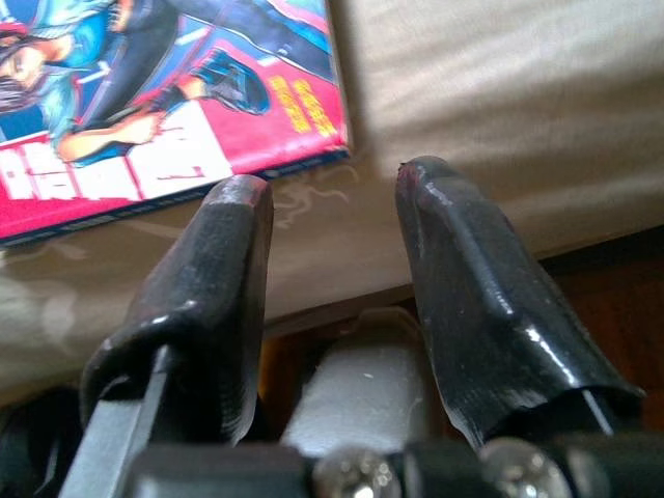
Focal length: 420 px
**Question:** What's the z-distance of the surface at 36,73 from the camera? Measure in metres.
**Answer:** About 0.219 metres.

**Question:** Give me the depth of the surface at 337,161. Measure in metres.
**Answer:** About 0.175 metres.

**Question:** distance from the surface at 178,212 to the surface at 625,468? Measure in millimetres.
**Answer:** About 188 millimetres.

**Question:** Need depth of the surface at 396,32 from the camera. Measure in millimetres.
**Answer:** About 169 millimetres.

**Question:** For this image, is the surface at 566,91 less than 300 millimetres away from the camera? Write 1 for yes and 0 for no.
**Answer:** 1

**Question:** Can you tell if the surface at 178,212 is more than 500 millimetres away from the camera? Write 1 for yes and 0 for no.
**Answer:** 0

